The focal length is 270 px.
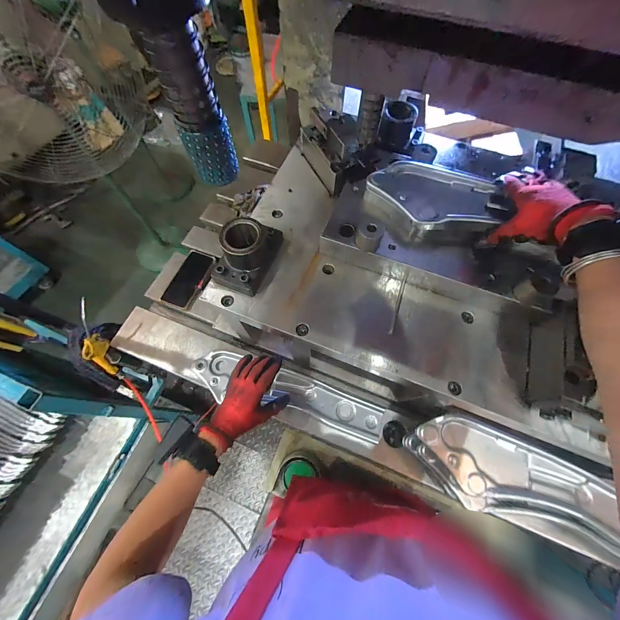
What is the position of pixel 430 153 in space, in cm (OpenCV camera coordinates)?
(21.5, -27.9, 47.3)

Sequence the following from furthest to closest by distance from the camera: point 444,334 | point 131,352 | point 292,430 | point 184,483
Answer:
1. point 131,352
2. point 292,430
3. point 444,334
4. point 184,483

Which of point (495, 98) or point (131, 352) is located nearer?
point (495, 98)

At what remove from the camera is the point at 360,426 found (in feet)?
1.801

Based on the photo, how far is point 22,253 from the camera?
1.603m

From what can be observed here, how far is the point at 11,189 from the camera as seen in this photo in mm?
1530

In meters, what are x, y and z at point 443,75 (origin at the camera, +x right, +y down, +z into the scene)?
(0.102, -0.181, 0.204)

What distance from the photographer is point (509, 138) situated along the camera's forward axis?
2.713ft

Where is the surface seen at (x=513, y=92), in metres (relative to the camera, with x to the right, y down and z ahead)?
(0.153, -0.163, 0.200)

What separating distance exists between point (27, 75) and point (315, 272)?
5.348ft

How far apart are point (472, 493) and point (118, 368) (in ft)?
2.653

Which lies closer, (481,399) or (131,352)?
(481,399)

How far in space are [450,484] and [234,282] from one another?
0.510m

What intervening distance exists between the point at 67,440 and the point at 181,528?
76.6cm

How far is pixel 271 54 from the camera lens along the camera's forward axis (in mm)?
922

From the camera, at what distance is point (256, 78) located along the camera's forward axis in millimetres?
875

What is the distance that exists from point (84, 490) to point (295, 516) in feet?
2.965

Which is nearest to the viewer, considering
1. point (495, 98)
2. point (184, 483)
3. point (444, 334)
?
point (495, 98)

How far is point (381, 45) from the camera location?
0.201m

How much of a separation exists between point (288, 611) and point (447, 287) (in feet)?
1.430

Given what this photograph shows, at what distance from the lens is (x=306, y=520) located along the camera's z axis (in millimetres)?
252

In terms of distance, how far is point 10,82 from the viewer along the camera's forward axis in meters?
1.063

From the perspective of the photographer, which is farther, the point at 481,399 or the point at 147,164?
the point at 147,164
